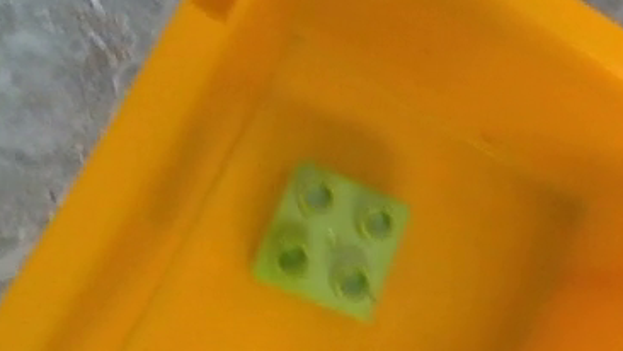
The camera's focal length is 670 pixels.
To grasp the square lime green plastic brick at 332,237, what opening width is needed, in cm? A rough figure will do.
3cm
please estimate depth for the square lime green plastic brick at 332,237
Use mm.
174mm
